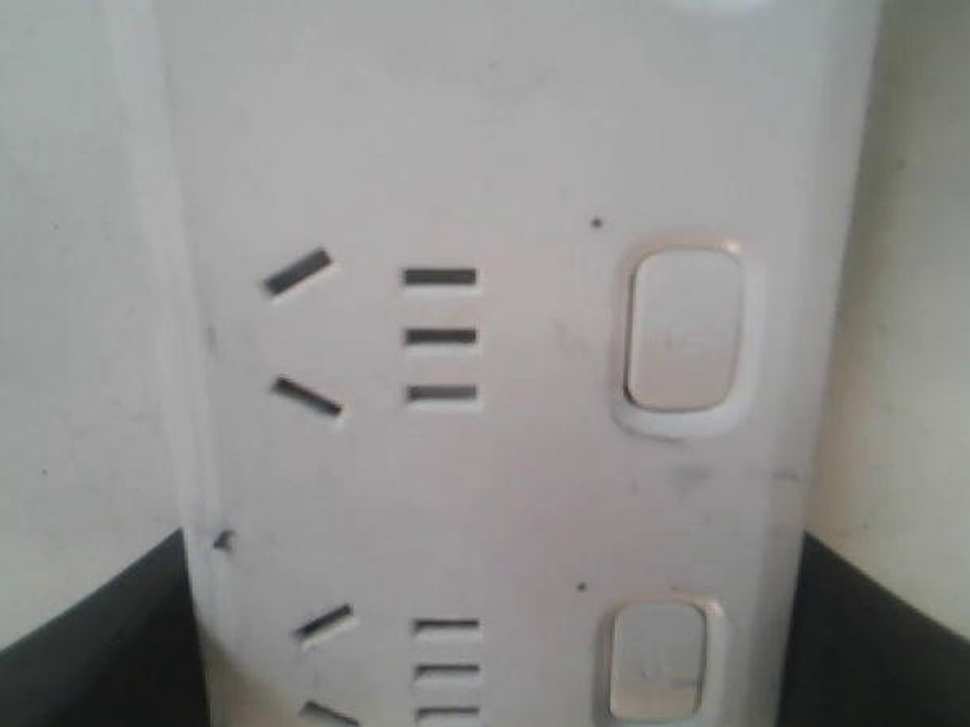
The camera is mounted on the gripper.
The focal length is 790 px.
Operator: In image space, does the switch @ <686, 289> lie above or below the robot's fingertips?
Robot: above
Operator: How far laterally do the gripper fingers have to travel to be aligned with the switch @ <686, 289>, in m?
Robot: right by 0.015 m
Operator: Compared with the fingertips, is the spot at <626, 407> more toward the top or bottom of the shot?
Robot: top
